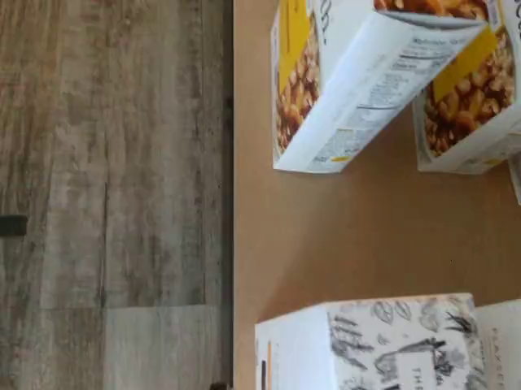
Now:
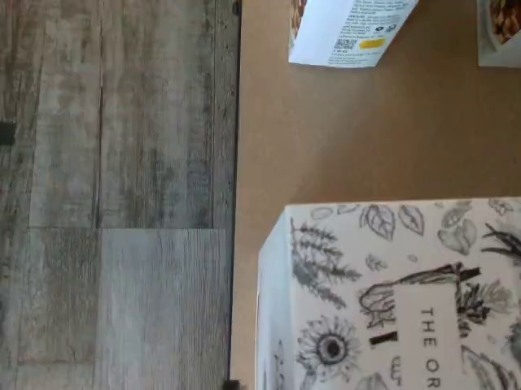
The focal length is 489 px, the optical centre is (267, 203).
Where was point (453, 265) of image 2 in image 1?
[429, 339]
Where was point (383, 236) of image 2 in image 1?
[386, 322]
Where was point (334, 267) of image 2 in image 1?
[358, 344]
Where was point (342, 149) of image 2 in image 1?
[318, 238]
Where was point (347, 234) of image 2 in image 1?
[364, 321]
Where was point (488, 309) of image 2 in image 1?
[452, 367]
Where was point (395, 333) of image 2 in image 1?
[398, 385]
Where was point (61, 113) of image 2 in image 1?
[69, 206]
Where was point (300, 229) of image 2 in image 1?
[334, 319]
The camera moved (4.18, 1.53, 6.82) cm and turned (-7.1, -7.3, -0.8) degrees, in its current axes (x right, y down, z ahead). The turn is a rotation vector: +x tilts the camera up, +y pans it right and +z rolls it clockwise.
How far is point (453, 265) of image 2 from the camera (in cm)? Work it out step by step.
In image 1: (429, 339)
Lens distortion: small
Without the rotation = (429, 339) rotated by (7.1, 7.3, 0.8) degrees = (494, 283)
Disparity in x = 494 - 453 = 41 px
Pixels from centre = 494 - 267 = 227 px
Depth = (focal length × move right - pixels from centre × move ahead) / disparity = (489 × 4.18 - 227 × 6.82) / 41 = (2044.02 - 1548.14) / 41 = 495.88 / 41 = 12.1 cm
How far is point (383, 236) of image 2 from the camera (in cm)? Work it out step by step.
In image 1: (386, 322)
Lens distortion: small
Without the rotation = (386, 322) rotated by (7.1, 7.3, 0.8) degrees = (450, 265)
Disparity in x = 450 - 383 = 67 px
Pixels from centre = 450 - 267 = 183 px
Depth = (focal length × move right - pixels from centre × move ahead) / disparity = (489 × 4.18 - 183 × 6.82) / 67 = (2044.02 - 1248.06) / 67 = 795.96 / 67 = 11.9 cm
